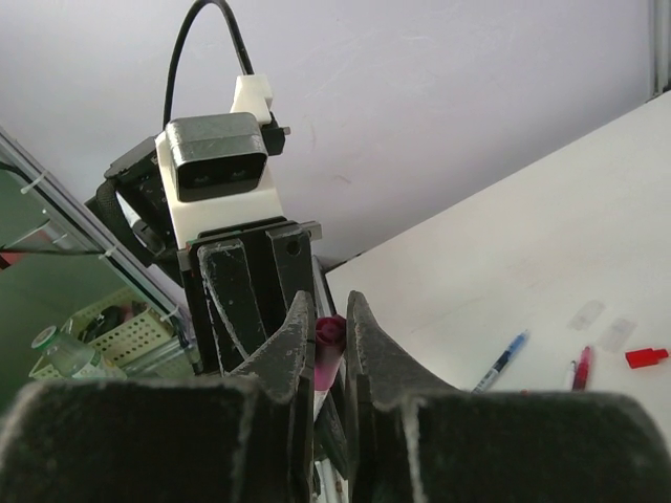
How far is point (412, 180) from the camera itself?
0.774 metres

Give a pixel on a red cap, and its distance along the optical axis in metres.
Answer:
(647, 357), 0.399 metres

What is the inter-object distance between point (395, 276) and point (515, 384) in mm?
264

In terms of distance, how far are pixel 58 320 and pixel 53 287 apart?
4.79 inches

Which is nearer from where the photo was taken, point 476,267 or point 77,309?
point 476,267

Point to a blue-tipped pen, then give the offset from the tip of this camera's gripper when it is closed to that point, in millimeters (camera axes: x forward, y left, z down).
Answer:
[503, 359], offset (318, -191, 108)

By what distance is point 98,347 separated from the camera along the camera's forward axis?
31.25 inches

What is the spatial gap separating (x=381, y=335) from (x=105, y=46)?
654 millimetres

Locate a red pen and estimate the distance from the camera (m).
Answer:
(579, 367), 0.425 m

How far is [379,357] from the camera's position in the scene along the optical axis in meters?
0.087

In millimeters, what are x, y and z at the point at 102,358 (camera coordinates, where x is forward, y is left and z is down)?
(753, 439, 200)

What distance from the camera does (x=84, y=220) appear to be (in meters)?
0.666

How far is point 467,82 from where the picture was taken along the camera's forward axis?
0.694 meters

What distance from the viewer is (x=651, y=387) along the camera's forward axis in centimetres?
38.5

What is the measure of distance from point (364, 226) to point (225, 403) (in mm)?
778

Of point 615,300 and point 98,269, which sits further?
point 98,269

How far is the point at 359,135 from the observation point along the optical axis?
2.331 feet

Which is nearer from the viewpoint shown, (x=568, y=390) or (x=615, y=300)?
(x=568, y=390)

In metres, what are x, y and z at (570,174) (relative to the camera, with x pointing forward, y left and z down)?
(0.657, -0.375, -0.124)

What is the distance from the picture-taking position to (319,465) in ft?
1.574
